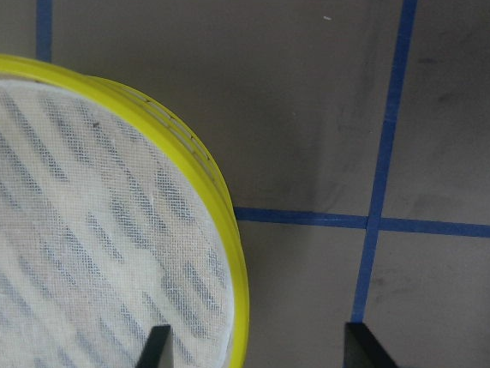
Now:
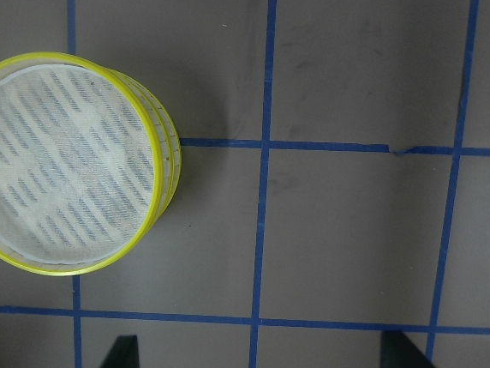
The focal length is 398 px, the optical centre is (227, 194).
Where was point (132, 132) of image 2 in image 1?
[175, 228]
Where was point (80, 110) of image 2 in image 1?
[66, 178]
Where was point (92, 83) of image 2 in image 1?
[97, 125]
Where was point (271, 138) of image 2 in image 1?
[385, 214]
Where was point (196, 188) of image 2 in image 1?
[254, 289]
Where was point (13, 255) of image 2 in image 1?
out of view
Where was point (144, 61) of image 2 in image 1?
[180, 72]
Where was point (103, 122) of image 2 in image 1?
[116, 206]
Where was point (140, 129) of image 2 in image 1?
[191, 222]
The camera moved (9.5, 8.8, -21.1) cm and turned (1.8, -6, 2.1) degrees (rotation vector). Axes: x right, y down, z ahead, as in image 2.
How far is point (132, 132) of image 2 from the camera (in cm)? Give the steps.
Match in image 1: (175, 228)
Lens distortion: small
Without the rotation = (175, 228) rotated by (-1.8, 6, -2.1) degrees = (218, 241)
Shift in y = 241 − 132 = 109 px
Pixels from centre = 241 − 194 = 47 px
Depth = (focal length × move down − pixels from centre × move ahead) / shift = (398 × 8.8 − 47 × (-21.1)) / 109 = (3502.4 − (-991.7)) / 109 = 4494.1 / 109 = 41.2 cm
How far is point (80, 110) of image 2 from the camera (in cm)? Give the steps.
Match in image 1: (66, 178)
Lens distortion: small
Without the rotation = (66, 178) rotated by (-1.8, 6, -2.1) degrees = (113, 196)
Shift in y = 196 − 110 = 86 px
Pixels from centre = 196 − 194 = 2 px
Depth = (focal length × move down − pixels from centre × move ahead) / shift = (398 × 8.8 − 2 × (-21.1)) / 86 = (3502.4 − (-42.2)) / 86 = 3544.6 / 86 = 41.2 cm
